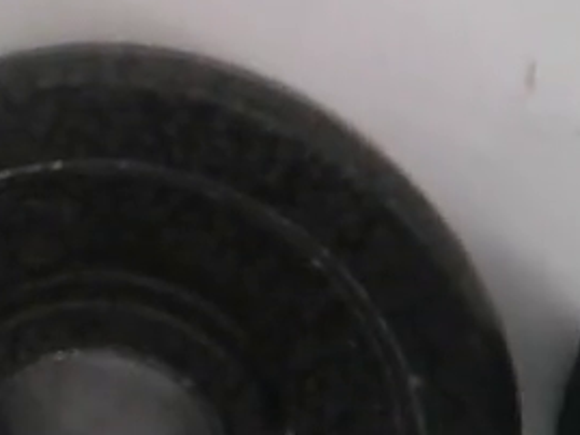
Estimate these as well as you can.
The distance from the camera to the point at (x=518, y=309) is 13 centimetres.
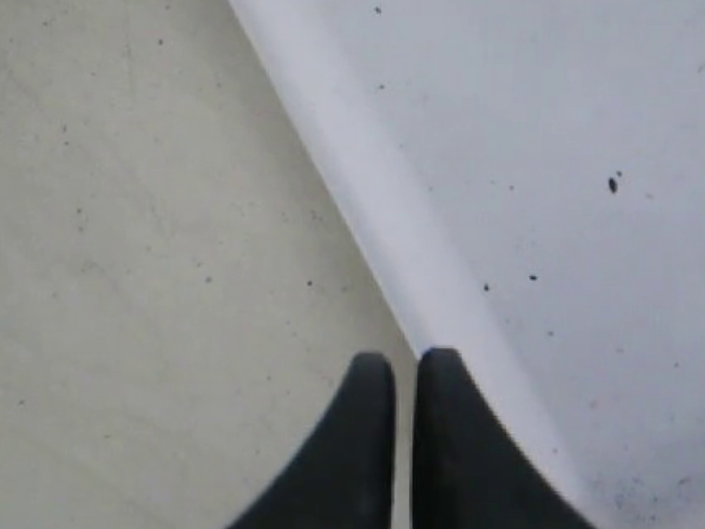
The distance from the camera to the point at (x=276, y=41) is 21 centimetres.
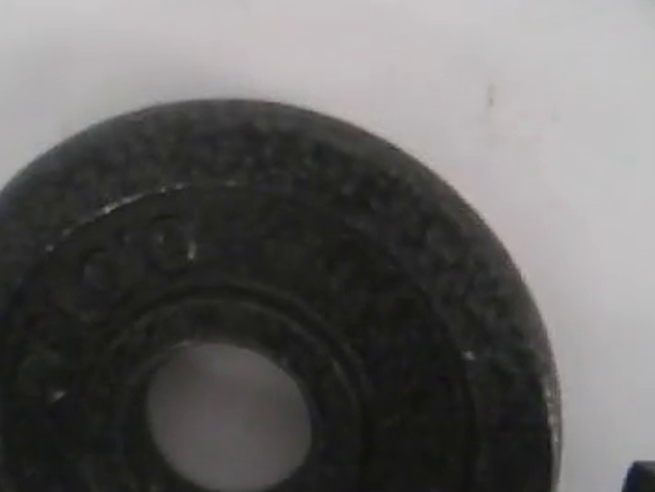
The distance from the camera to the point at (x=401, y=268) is 12 centimetres.
